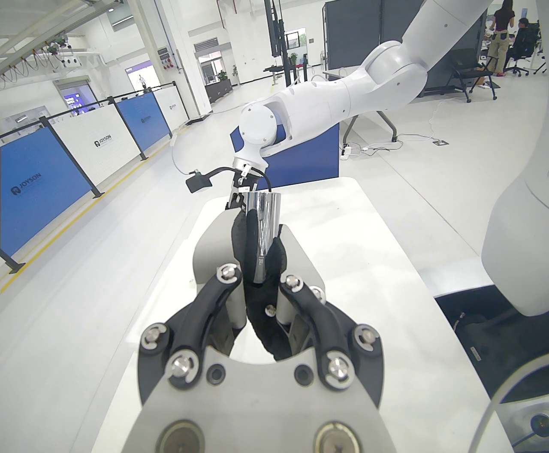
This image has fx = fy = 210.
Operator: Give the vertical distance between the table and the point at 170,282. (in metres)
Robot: Its height is 0.037 m.
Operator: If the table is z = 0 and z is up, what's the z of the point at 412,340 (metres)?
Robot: It's 0.000 m up.
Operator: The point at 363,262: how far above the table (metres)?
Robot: Its height is 0.000 m.
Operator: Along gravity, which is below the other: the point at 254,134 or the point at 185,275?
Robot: The point at 185,275 is lower.
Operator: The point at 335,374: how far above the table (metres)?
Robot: Its height is 0.312 m.
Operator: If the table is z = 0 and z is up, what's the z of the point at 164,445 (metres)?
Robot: Its height is 0.320 m.
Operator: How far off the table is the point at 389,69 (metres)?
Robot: Its height is 0.341 m.
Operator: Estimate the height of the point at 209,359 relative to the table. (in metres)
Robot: Its height is 0.316 m.
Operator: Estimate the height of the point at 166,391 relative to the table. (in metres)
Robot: It's 0.319 m up.
